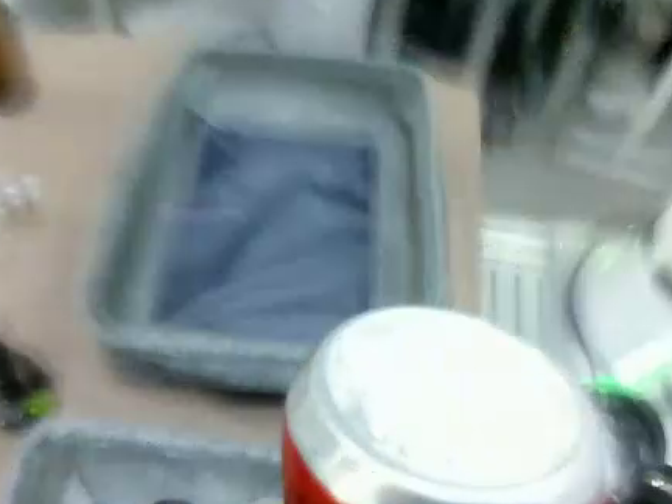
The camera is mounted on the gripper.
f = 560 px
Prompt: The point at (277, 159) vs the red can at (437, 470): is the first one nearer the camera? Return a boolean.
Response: False

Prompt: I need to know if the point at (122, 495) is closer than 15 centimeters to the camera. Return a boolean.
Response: False

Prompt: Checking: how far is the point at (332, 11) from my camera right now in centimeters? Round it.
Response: 156 centimeters

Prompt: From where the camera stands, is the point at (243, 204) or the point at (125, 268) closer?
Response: The point at (125, 268)

